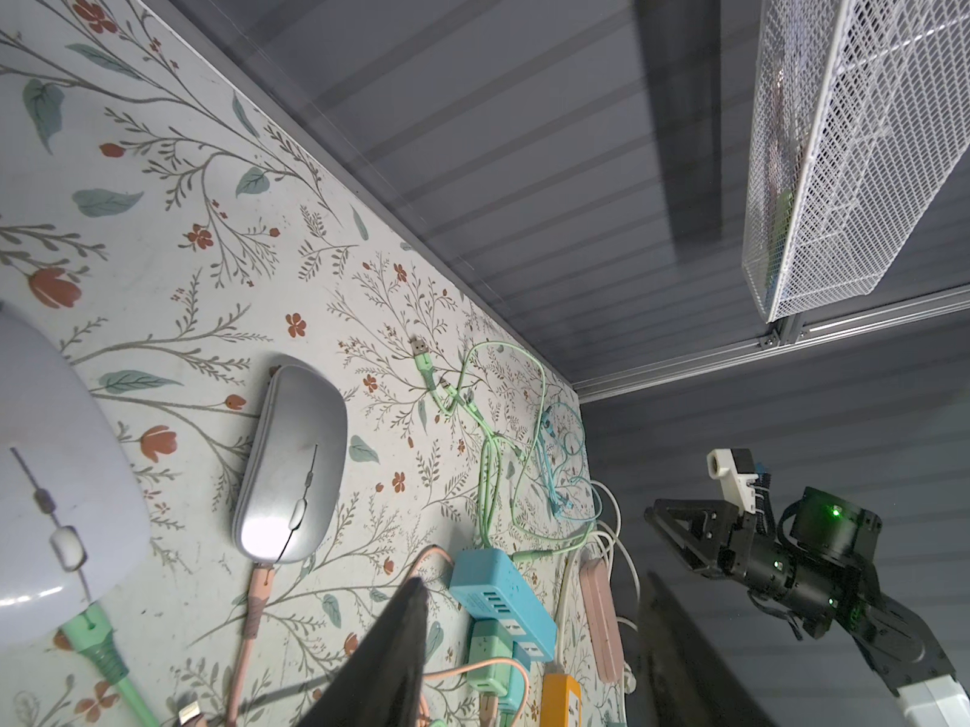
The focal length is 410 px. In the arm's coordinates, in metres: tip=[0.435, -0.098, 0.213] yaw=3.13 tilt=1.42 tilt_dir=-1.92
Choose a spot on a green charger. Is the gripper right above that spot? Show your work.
Green charger: at (491, 642)
Going straight down, the gripper lands at: (81, 657)
Offset right in the picture ≈ 0.276 m
Offset up in the picture ≈ 0.043 m
Picture right, in the arm's axes = (cos(yaw), sin(yaw)) = (cos(3.13), sin(3.13)) = (-1.000, 0.012)
Picture up, in the arm's axes = (-sin(yaw), cos(yaw)) = (-0.012, -1.000)
Move = offset right · picture right + offset up · picture up = 0.276 · (-1.000, 0.012) + 0.043 · (-0.012, -1.000) = (-0.277, -0.040) m
New position = tip + move = (0.435, -0.098) + (-0.277, -0.040) = (0.158, -0.138) m
Distance to move = √((-0.277)² + (-0.040)²) = 0.280 m
Lined up (within 0.02 m)? 0.280 ≥ 0.02, so no
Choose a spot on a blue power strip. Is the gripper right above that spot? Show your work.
Blue power strip: at (487, 586)
Going straight down, the gripper lands at: (81, 657)
Offset right in the picture ≈ 0.227 m
Offset up in the picture ≈ 0.073 m
Picture right, in the arm's axes = (cos(yaw), sin(yaw)) = (cos(3.13), sin(3.13)) = (-1.000, 0.012)
Picture up, in the arm's axes = (-sin(yaw), cos(yaw)) = (-0.012, -1.000)
Move = offset right · picture right + offset up · picture up = 0.227 · (-1.000, 0.012) + 0.073 · (-0.012, -1.000) = (-0.228, -0.070) m
New position = tip + move = (0.435, -0.098) + (-0.228, -0.070) = (0.207, -0.168) m
Distance to move = √((-0.228)² + (-0.070)²) = 0.239 m
Lined up (within 0.02 m)? 0.239 ≥ 0.02, so no
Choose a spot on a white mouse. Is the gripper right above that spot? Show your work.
White mouse: at (46, 508)
Going straight down, the gripper lands at: (81, 657)
Offset right in the picture ≈ -0.042 m
Offset up in the picture ≈ 0.036 m
Picture right, in the arm's axes = (cos(yaw), sin(yaw)) = (cos(3.13), sin(3.13)) = (-1.000, 0.012)
Picture up, in the arm's axes = (-sin(yaw), cos(yaw)) = (-0.012, -1.000)
Move = offset right · picture right + offset up · picture up = -0.042 · (-1.000, 0.012) + 0.036 · (-0.012, -1.000) = (0.042, -0.037) m
New position = tip + move = (0.435, -0.098) + (0.042, -0.037) = (0.477, -0.135) m
Distance to move = √(0.042² + (-0.037)²) = 0.056 m
Lined up (within 0.02 m)? 0.056 ≥ 0.02, so no
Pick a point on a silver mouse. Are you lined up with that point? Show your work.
Silver mouse: at (289, 493)
Going straight down, the gripper lands at: (81, 657)
Offset right in the picture ≈ 0.042 m
Offset up in the picture ≈ 0.076 m
Picture right, in the arm's axes = (cos(yaw), sin(yaw)) = (cos(3.13), sin(3.13)) = (-1.000, 0.012)
Picture up, in the arm's axes = (-sin(yaw), cos(yaw)) = (-0.012, -1.000)
Move = offset right · picture right + offset up · picture up = 0.042 · (-1.000, 0.012) + 0.076 · (-0.012, -1.000) = (-0.043, -0.075) m
New position = tip + move = (0.435, -0.098) + (-0.043, -0.075) = (0.392, -0.173) m
Distance to move = √((-0.043)² + (-0.075)²) = 0.086 m
Lined up (within 0.02 m)? 0.086 ≥ 0.02, so no
